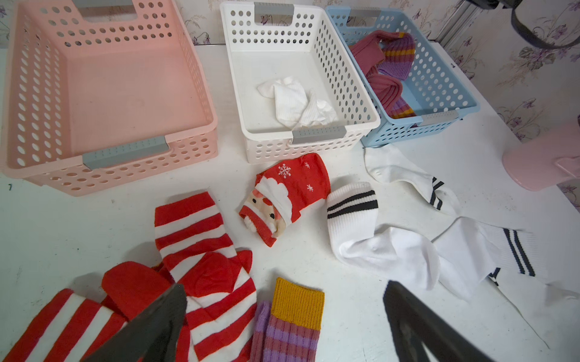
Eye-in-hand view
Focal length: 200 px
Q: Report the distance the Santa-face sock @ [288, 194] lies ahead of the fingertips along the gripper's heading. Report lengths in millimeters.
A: About 195 mm, forward only.
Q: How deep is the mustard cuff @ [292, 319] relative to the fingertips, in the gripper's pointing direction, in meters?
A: 0.080 m.
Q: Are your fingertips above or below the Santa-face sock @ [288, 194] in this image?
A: In the image, the fingertips are below the Santa-face sock @ [288, 194].
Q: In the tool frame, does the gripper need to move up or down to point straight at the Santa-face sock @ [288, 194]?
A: Move down.
